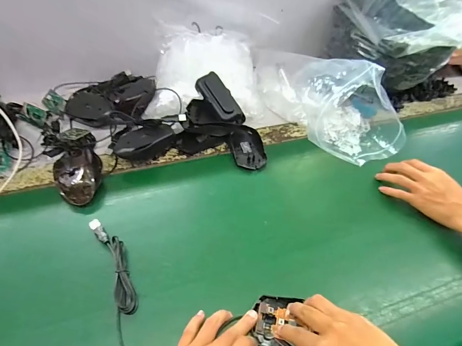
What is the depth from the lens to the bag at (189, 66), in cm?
63.1
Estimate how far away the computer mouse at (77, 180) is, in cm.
47.6
